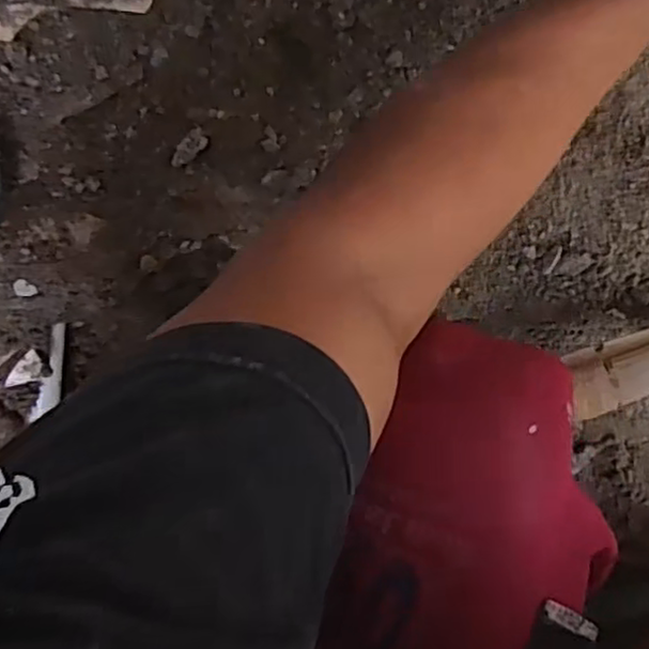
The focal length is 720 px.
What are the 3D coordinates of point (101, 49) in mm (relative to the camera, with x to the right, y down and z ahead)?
(-141, -179, 461)

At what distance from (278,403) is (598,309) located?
0.364 m

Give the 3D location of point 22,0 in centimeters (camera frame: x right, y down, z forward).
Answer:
(-18.7, -20.5, 45.1)

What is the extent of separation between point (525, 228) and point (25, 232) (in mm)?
334

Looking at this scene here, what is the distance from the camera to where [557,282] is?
0.500 metres

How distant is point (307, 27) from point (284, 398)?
0.351 m

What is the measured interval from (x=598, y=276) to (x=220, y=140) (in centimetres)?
27.9

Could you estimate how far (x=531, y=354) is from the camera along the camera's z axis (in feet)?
1.066

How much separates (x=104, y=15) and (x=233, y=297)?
287 mm

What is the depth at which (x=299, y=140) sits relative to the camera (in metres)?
0.494

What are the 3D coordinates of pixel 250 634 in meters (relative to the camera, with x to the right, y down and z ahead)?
(-0.016, 0.073, 0.185)

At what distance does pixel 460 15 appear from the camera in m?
0.472

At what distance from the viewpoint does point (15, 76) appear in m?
0.457

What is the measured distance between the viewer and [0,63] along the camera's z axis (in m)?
0.453

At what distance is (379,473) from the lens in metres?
0.284

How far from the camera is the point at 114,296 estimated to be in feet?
1.688

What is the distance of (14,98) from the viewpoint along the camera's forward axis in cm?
46.1

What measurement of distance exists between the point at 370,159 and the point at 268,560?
0.524ft
